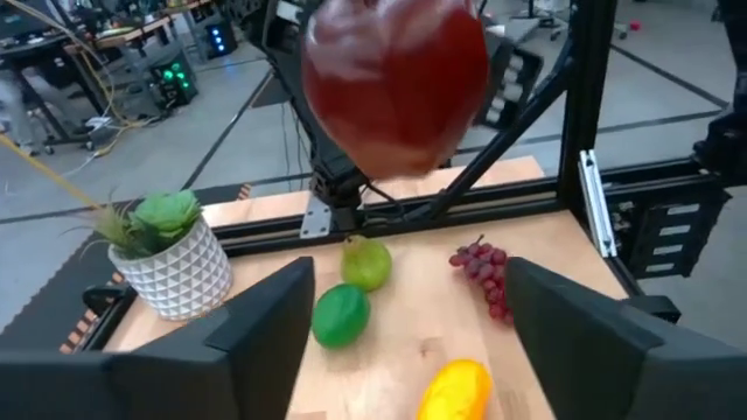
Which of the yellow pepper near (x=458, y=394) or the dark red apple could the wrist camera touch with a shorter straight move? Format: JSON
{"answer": "the dark red apple"}
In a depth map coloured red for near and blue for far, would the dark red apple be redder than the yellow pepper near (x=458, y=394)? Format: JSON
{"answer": "yes"}
